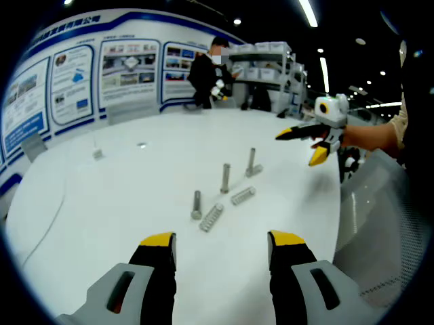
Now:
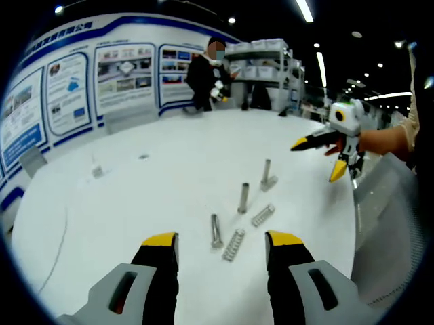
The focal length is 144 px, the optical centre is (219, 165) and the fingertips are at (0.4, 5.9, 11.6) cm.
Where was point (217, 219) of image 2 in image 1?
[199, 194]
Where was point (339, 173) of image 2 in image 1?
[319, 158]
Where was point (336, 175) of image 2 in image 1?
[316, 159]
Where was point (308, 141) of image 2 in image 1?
[293, 131]
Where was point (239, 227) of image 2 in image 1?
[218, 202]
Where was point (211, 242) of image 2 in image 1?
[191, 212]
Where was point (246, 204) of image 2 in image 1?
[228, 185]
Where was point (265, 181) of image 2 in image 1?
[250, 168]
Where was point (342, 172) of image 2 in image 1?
[322, 158]
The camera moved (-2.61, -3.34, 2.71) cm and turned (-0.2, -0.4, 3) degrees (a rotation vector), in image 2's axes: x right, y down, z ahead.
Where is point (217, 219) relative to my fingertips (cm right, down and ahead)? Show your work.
Same point in image 1: (199, 194)
Lens distortion: small
With the camera's turn undone = (199, 194) rotated by (0.2, 0.4, -3) degrees = (202, 194)
Disparity in y = 194 - 219 = -25 px
Pixels from centre = 194 - 165 = 29 px
Depth = (focal length · move down - pixels from centre · move ahead) / disparity = (144 · (-3.34) - 29 · 2.71) / (-25) = (-480.96 - 78.59) / (-25) = -559.55 / (-25) = 22.4 cm
Right of the camera ≈ -0.2 cm
Down from the camera ≈ 8.7 cm
Offset = (right, down, depth) - fingertips = (-0.2, 8.7, 22.4) - (0.4, 5.9, 11.6) = (-0.6, 2.8, 10.8) cm
Would closing now pinch that exact spot? no
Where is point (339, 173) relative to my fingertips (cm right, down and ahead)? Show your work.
Same point in image 1: (319, 158)
Lens distortion: too large to triangulate
Depth by eye ≈ 17.6 cm
Right of the camera ≈ 19.7 cm
Down from the camera ≈ 1.3 cm
Offset = (right, down, depth) - fingertips = (19.7, 1.3, 17.6) - (0.4, 5.9, 11.6) = (19.3, -4.6, 6.0) cm
Would closing now pinch that exact spot? no
